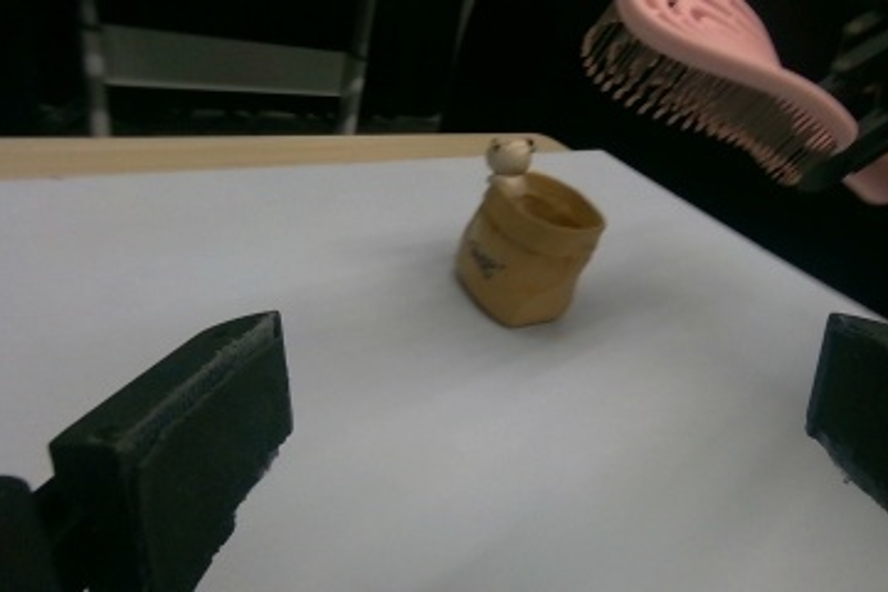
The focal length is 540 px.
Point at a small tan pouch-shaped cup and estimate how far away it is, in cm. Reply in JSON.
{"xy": [529, 252], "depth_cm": 31.2}
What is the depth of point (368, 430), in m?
0.249
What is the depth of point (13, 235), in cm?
27.4
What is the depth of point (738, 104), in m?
0.207
